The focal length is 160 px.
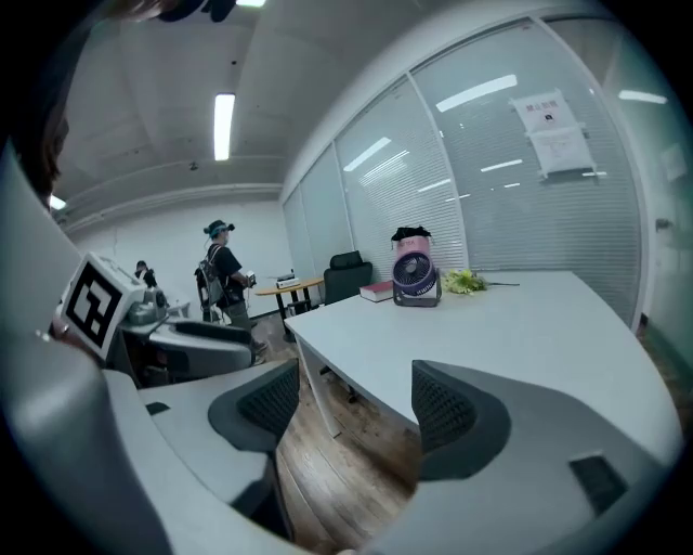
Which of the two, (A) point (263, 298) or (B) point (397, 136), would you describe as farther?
(A) point (263, 298)

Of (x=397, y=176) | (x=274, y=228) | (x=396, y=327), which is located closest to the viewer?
(x=396, y=327)

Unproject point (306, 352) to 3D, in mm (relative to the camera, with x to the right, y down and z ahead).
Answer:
(-180, 311, 668)

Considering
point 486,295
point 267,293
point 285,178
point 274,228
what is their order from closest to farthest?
point 486,295 → point 267,293 → point 285,178 → point 274,228

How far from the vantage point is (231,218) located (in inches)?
116.56

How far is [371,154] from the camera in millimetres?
1267

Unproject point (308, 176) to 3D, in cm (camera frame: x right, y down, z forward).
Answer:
(-61.8, -161.0, 222.4)

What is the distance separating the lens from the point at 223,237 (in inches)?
53.13

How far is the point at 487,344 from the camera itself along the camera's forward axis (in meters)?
0.26

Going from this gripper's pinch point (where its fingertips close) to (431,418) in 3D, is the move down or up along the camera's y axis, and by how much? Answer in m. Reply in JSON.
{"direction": "down", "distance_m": 0.018}

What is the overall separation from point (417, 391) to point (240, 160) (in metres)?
4.36

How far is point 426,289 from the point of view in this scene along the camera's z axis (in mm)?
525

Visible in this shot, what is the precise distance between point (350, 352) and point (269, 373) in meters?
0.31

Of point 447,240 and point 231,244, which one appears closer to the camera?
point 447,240

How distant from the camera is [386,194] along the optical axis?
4.186ft

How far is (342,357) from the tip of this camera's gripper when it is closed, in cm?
26.3

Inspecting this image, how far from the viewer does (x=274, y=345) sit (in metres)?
2.08

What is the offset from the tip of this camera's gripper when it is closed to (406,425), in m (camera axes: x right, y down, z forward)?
(0.085, 0.140, 0.064)

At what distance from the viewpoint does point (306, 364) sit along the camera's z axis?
2.193ft

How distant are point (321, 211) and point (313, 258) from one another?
2.562ft

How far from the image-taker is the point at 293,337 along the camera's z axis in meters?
2.27

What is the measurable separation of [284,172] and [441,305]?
3.75m

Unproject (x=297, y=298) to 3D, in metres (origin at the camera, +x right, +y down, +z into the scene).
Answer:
(-0.670, 0.228, 2.085)

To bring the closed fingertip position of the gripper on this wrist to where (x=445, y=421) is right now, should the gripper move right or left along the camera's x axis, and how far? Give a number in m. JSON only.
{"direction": "right", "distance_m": 0.051}

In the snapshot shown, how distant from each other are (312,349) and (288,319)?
0.981 feet

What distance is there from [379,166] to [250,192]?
9.861ft

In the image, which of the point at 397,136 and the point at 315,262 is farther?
the point at 315,262
